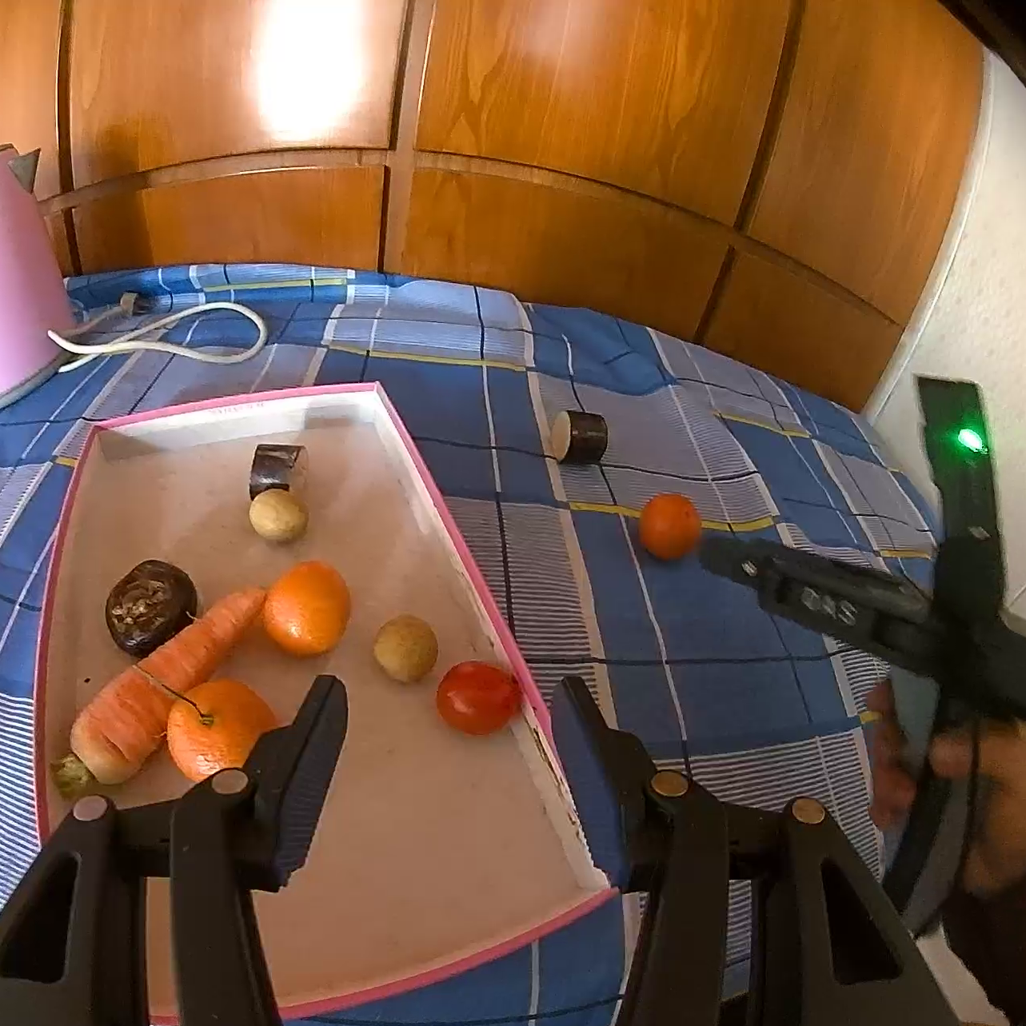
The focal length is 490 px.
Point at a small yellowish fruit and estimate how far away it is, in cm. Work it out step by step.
Pixel: (404, 648)
Edge pixels: (383, 625), (429, 671)
Size in the image = sqrt((429 - 383)**2 + (671 - 625)**2) = 65 px
Real size ~ 2.6 cm
Depth = focal length * real size / size in the image = 490 * 2.6 / 65 = 19.6 cm
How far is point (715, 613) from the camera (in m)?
0.25
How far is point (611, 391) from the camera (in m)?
0.39
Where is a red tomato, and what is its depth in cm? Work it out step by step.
Pixel: (480, 698)
Edge pixels: (441, 681), (513, 714)
Size in the image = sqrt((513 - 441)**2 + (714 - 681)**2) = 79 px
Real size ~ 3.0 cm
Depth = focal length * real size / size in the image = 490 * 3.0 / 79 = 18.6 cm
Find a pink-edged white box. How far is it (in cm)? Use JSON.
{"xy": [449, 853], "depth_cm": 15.5}
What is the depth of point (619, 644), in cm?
22.8
